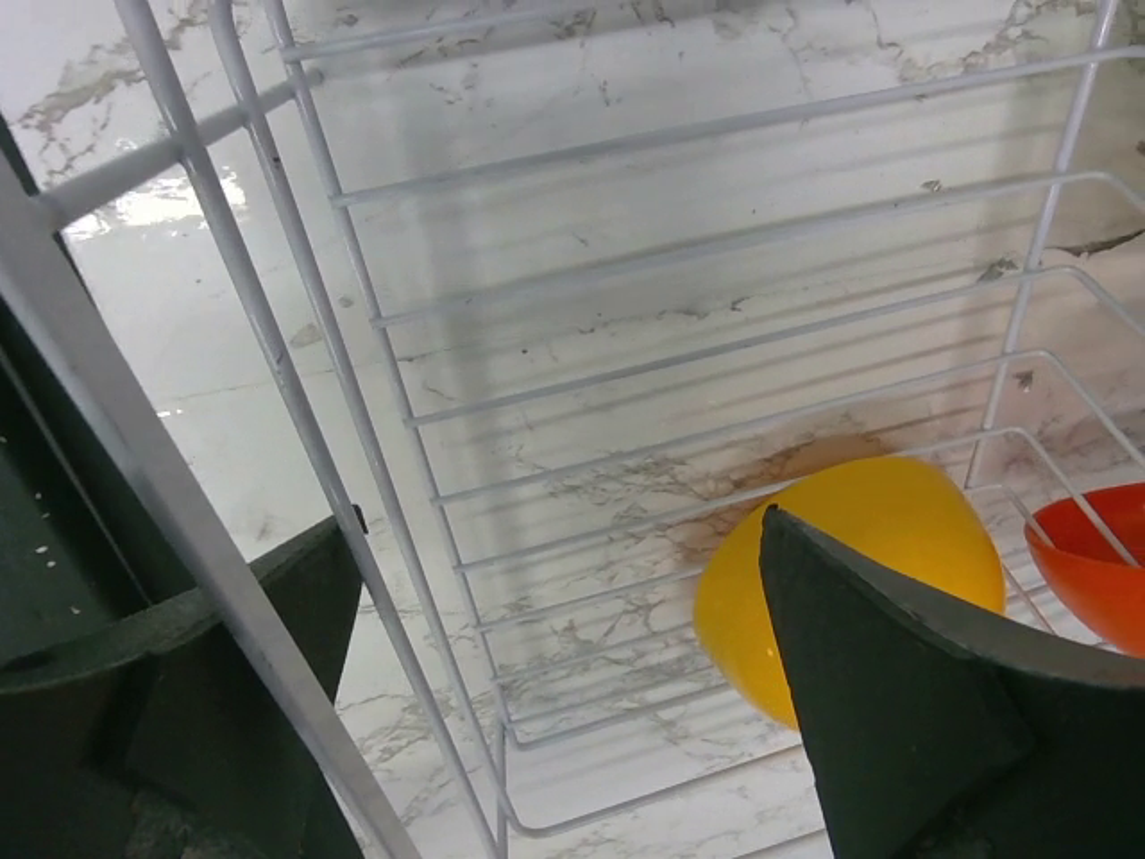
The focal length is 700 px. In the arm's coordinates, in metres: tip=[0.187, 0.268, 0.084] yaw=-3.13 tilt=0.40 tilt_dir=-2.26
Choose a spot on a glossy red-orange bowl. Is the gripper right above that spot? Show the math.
Glossy red-orange bowl: pixel (1083, 568)
Spot straight below the gripper: (495, 372)
Offset right in the picture ≈ 0.169 m
Offset up in the picture ≈ -0.057 m
Picture right, in the arm's axes = (cos(yaw), sin(yaw)) = (cos(-3.13), sin(-3.13)) = (-1.000, -0.012)
Picture up, in the arm's axes = (-sin(yaw), cos(yaw)) = (0.012, -1.000)
Move = offset right × picture right + offset up × picture up = 0.169 × (-1.000, -0.012) + (-0.057) × (0.012, -1.000) = (-0.170, 0.055) m
New position = tip + move = (0.187, 0.268) + (-0.170, 0.055) = (0.017, 0.323) m
Length of the move = √((-0.170)² + 0.055²) = 0.179 m
Lined up (within 0.02 m)? 0.179 ≥ 0.02, so no
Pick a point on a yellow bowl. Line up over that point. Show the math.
Yellow bowl: pixel (891, 509)
Spot straight below the gripper: (495, 372)
Offset right in the picture ≈ 0.117 m
Offset up in the picture ≈ -0.043 m
Picture right, in the arm's axes = (cos(yaw), sin(yaw)) = (cos(-3.13), sin(-3.13)) = (-1.000, -0.012)
Picture up, in the arm's axes = (-sin(yaw), cos(yaw)) = (0.012, -1.000)
Move = offset right × picture right + offset up × picture up = 0.117 × (-1.000, -0.012) + (-0.043) × (0.012, -1.000) = (-0.118, 0.042) m
New position = tip + move = (0.187, 0.268) + (-0.118, 0.042) = (0.069, 0.310) m
Length of the move = √((-0.118)² + 0.042²) = 0.125 m
Lined up to begin with (within 0.02 m)? 0.125 ≥ 0.02, so no
